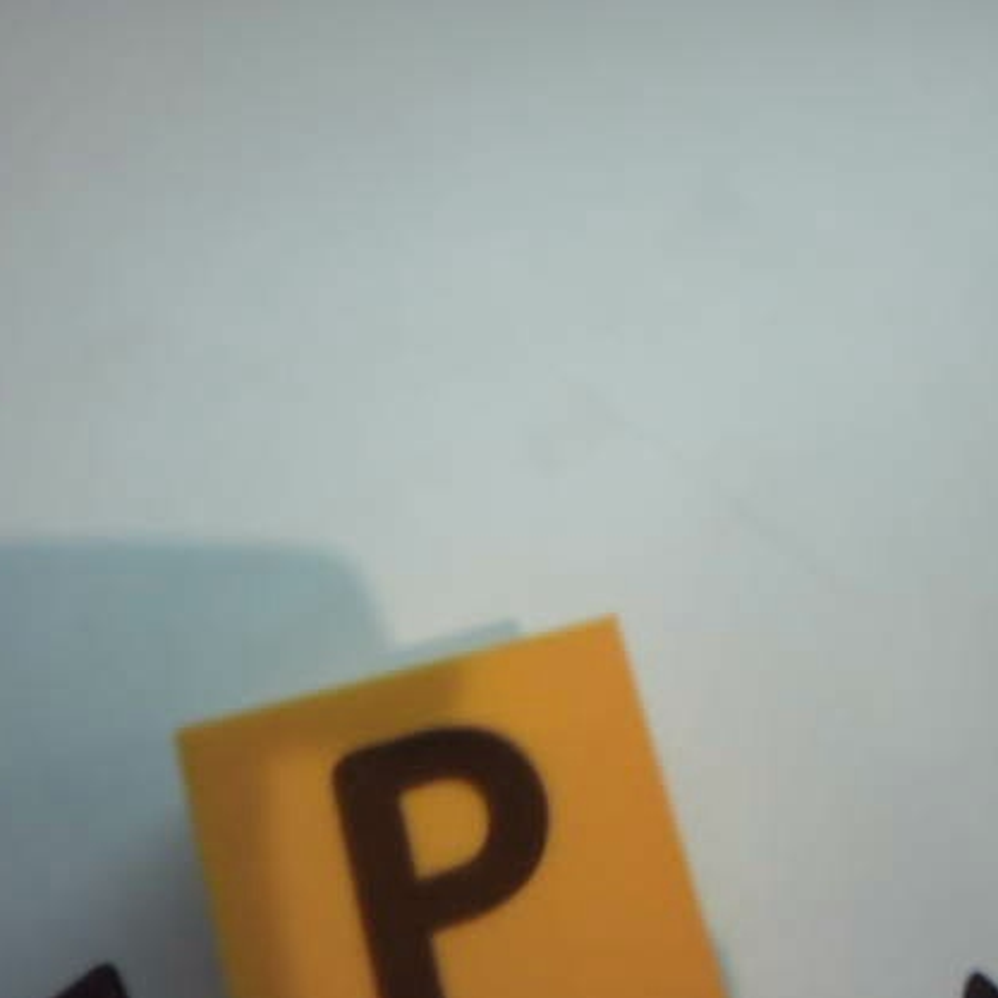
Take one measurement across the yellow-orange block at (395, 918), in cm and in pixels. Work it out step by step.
Physical span ≈ 4.8 cm
Edges: (224, 964), (678, 845)
Span in pixels = √((678 - 224)² + (964 - 845)²) = 469 px
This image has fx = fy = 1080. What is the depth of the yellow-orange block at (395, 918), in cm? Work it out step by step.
Distance from the camera = focal length × physical span / span in pixels = 1080 × 4.8 / 469 = 11.1 cm
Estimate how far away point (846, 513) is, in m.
0.193
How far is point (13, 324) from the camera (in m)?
0.167
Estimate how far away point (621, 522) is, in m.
0.183
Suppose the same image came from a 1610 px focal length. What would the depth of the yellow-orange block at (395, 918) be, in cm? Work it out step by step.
Distance from the camera = focal length × physical span / span in pixels = 1610 × 4.8 / 469 = 16.5 cm
